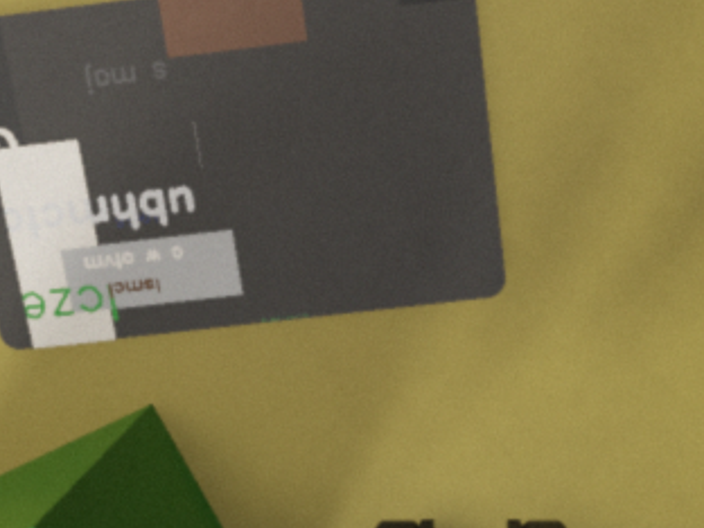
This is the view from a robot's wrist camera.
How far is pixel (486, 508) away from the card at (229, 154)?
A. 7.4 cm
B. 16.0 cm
A
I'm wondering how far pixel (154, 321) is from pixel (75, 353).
1.5 cm.
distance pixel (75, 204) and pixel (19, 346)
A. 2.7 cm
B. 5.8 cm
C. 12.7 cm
A
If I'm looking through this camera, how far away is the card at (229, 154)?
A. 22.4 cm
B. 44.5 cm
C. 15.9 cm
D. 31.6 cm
C
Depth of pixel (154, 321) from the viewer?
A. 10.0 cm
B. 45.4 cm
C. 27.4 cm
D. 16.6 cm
D
